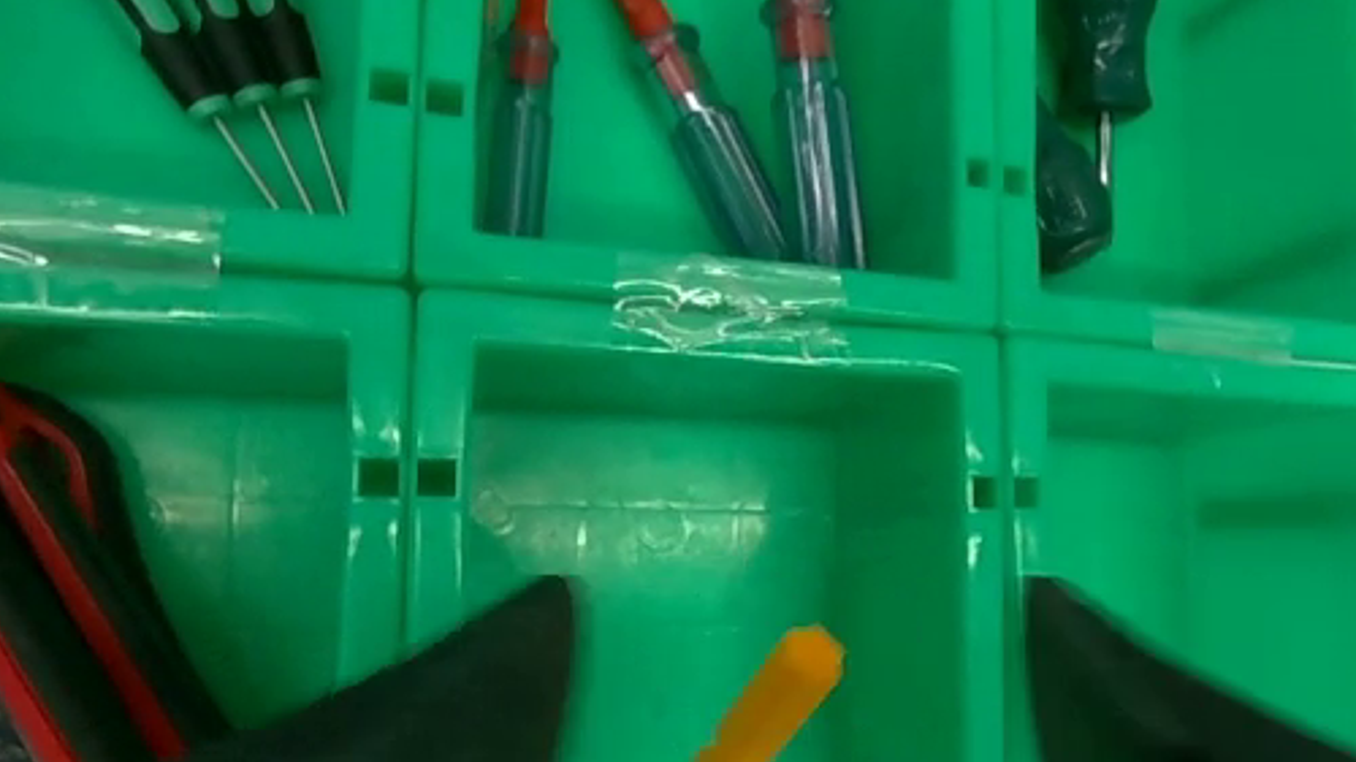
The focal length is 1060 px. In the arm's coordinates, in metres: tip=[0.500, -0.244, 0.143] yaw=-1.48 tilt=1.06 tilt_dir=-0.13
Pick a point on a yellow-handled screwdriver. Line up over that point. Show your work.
Yellow-handled screwdriver: at (795, 679)
Spot straight below the gripper: (630, 614)
Gap right in the image ~ 0.019 m
Gap up in the image ~ -0.014 m
Image right, in the arm's axes = (cos(yaw), sin(yaw)) = (cos(-1.48), sin(-1.48)) = (0.091, -0.996)
Image up, in the arm's axes = (-sin(yaw), cos(yaw)) = (0.996, 0.091)
Move = gap right * image right + gap up * image up = 0.019 * (0.091, -0.996) + (-0.014) * (0.996, 0.091) = (-0.012, -0.020) m
New position = tip + move = (0.500, -0.244) + (-0.012, -0.020) = (0.488, -0.264) m
Distance to move = sqrt((-0.012)**2 + (-0.020)**2) = 0.023 m
Lined up to begin with (within 0.02 m)? 0.023 >= 0.02, so no
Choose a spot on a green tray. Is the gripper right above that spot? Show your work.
Green tray: at (741, 494)
Spot straight below the gripper: (630, 614)
Gap right in the image ~ 0.028 m
Gap up in the image ~ 0.032 m
Image right, in the arm's axes = (cos(yaw), sin(yaw)) = (cos(-1.48), sin(-1.48)) = (0.091, -0.996)
Image up, in the arm's axes = (-sin(yaw), cos(yaw)) = (0.996, 0.091)
Move = gap right * image right + gap up * image up = 0.028 * (0.091, -0.996) + 0.032 * (0.996, 0.091) = (0.034, -0.025) m
New position = tip + move = (0.500, -0.244) + (0.034, -0.025) = (0.534, -0.269) m
Distance to move = sqrt(0.034**2 + (-0.025)**2) = 0.042 m
Lined up (within 0.02 m)? 0.042 >= 0.02, so no
